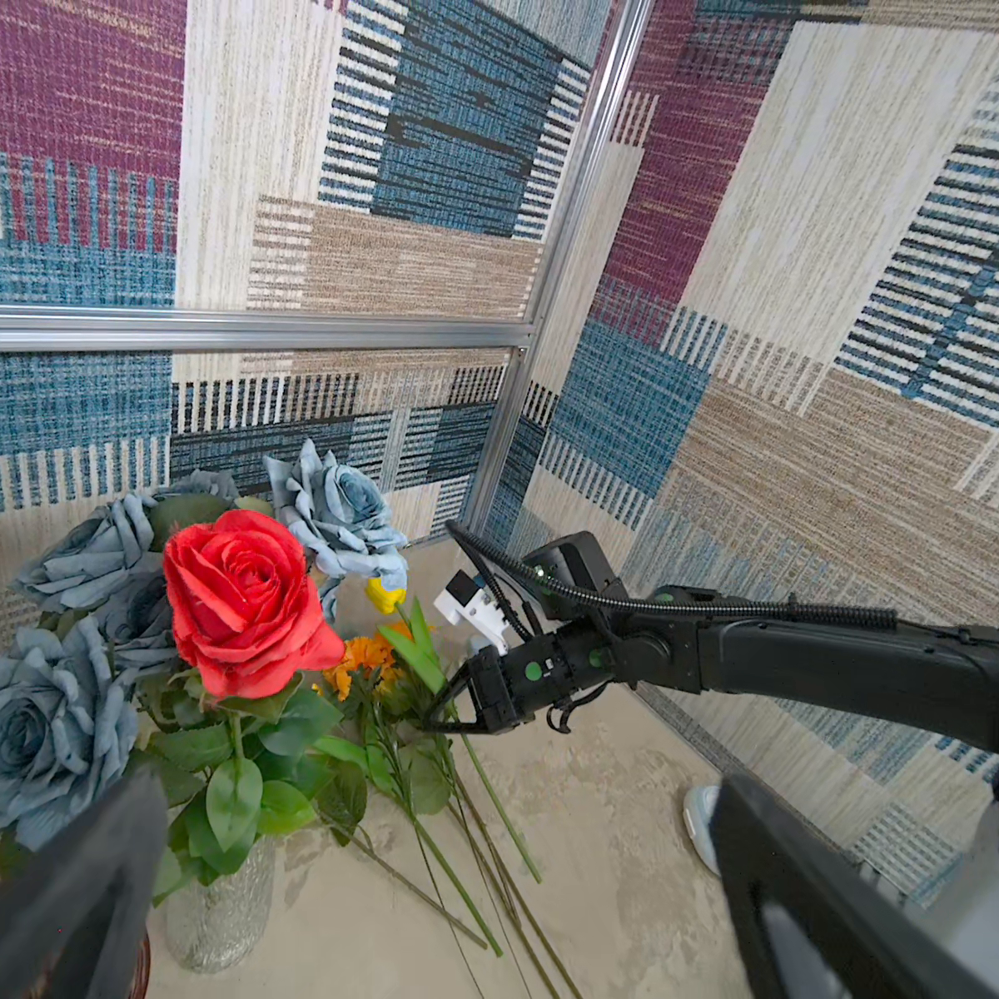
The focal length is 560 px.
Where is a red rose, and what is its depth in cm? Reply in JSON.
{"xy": [250, 629], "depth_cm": 23.4}
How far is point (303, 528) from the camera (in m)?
0.27
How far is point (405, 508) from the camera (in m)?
0.96
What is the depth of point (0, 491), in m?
0.53
